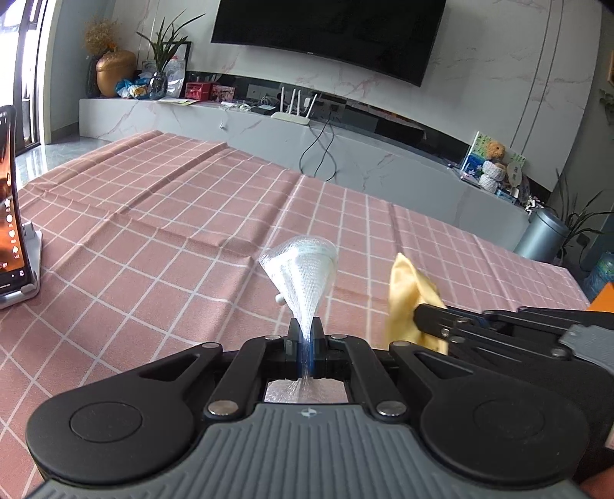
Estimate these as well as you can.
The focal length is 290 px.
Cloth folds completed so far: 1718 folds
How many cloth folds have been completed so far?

1718 folds

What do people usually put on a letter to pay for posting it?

A postage stamp

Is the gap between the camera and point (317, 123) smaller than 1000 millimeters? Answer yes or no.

No.

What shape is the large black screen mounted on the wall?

Rectangular

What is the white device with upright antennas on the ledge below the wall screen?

Router

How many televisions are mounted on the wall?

One

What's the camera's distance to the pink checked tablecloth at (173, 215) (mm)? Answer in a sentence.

I'd estimate 319 millimeters.

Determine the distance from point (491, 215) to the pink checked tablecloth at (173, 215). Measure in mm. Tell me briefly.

Close to 1619 millimeters.

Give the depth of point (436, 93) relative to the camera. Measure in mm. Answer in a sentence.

It's about 1311 millimeters away.

